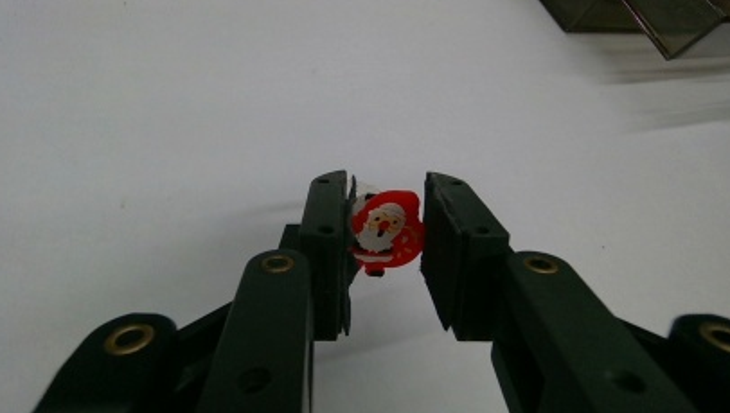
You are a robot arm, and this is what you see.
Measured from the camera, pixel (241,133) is 16.0 centimetres away.
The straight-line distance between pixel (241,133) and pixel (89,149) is 5.5 centimetres.
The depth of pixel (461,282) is 8.3 centimetres.
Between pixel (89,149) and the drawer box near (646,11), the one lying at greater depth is the drawer box near (646,11).
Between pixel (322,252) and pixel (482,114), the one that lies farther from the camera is pixel (482,114).
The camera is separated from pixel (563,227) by 18.5 centimetres.
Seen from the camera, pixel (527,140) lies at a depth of 20.8 centimetres.
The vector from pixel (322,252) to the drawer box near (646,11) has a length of 27.5 centimetres.
